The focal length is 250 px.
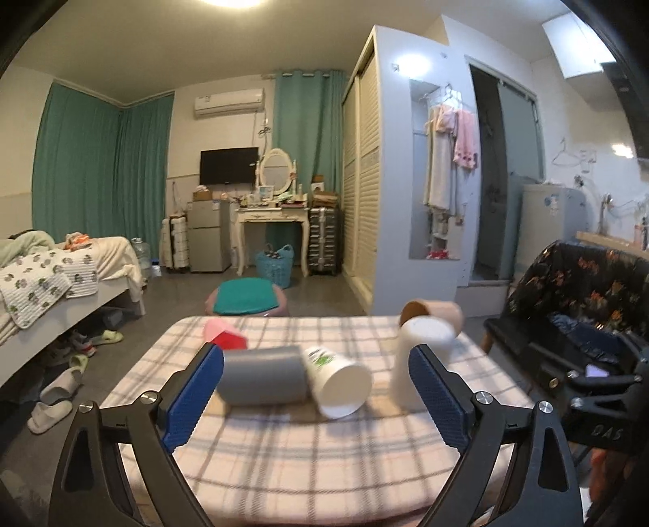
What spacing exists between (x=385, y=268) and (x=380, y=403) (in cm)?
125.7

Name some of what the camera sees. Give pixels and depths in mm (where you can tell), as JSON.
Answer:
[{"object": "grey cup", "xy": [264, 379], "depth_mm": 251}, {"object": "stool", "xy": [248, 300], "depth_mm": 716}, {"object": "bed", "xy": [53, 284]}]

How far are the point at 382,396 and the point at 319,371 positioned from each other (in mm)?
101

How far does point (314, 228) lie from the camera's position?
251.1 cm

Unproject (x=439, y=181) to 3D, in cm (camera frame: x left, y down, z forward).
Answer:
(-72.7, -56.8, 126.1)

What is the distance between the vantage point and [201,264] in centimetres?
264.8

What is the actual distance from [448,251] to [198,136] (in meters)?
3.037

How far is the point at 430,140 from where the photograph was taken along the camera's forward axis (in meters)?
1.252

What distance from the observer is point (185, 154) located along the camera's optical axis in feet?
8.523

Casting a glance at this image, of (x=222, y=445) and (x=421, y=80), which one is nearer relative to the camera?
(x=222, y=445)

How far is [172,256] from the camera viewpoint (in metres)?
2.605

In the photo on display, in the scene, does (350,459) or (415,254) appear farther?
(415,254)

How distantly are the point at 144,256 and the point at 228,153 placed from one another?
1.564 meters

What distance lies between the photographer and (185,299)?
6.269ft

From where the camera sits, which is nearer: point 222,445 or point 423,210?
point 222,445

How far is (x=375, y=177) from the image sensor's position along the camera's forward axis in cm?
149.5

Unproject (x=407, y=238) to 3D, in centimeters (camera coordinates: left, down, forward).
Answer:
(-55.6, -23.7, 141.8)

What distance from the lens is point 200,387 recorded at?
0.273 ft
